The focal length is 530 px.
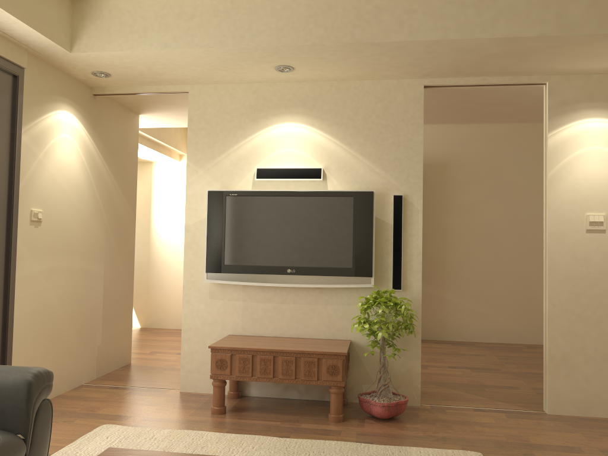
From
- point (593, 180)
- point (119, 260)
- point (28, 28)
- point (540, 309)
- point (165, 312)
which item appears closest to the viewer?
point (28, 28)

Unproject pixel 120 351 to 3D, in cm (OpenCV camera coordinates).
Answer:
(-182, 123, 525)

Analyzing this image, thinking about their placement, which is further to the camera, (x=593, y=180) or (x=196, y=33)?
(x=593, y=180)

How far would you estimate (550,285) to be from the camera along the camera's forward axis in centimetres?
402

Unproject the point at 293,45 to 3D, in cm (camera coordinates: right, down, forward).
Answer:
(-7, -125, 359)

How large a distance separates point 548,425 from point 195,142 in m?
3.49

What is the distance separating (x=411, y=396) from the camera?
414 centimetres

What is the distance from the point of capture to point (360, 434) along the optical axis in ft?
11.4

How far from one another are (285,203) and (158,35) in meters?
1.55

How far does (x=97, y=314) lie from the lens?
15.8ft

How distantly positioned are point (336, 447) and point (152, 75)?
3140mm

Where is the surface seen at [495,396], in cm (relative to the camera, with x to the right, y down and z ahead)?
(162, 143, 445)

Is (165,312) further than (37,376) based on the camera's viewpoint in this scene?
Yes

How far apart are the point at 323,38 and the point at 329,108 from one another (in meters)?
0.83

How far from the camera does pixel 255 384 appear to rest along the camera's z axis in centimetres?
432

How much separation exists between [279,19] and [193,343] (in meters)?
2.63

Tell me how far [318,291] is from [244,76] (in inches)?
72.5

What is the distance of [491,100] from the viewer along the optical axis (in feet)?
15.7

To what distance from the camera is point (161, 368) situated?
207 inches

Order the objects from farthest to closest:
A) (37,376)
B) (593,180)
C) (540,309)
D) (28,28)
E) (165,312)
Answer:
1. (165,312)
2. (540,309)
3. (593,180)
4. (28,28)
5. (37,376)

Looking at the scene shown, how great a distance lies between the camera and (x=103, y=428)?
3476 mm

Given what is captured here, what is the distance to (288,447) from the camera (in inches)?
126

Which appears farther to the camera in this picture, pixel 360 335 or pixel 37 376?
pixel 360 335
